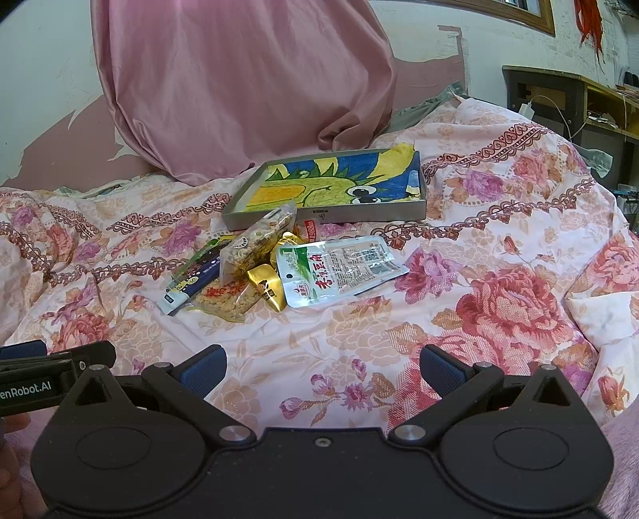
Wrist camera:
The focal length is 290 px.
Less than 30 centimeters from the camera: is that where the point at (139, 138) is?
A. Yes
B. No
B
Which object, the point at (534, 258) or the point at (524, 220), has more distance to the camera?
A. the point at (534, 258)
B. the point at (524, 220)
B
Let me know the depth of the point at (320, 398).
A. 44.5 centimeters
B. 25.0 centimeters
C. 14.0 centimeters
B
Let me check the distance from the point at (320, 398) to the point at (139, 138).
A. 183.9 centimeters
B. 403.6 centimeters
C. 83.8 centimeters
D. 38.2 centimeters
C
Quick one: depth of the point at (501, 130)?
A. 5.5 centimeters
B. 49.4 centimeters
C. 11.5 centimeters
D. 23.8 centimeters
B
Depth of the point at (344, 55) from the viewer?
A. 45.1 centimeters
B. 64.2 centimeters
B
